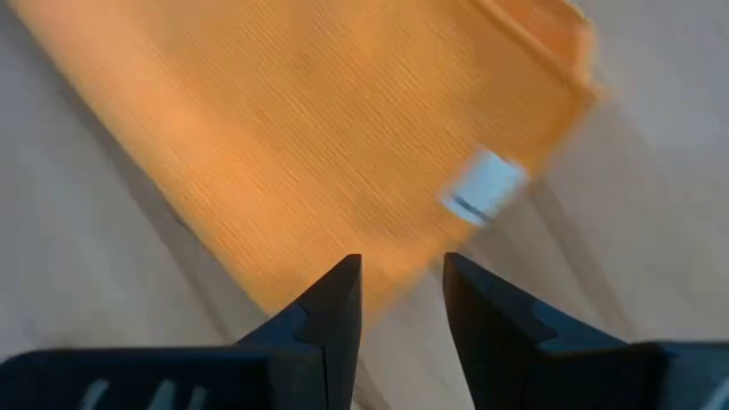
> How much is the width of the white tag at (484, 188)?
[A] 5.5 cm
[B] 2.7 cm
B
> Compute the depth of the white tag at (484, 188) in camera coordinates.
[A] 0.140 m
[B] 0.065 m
A
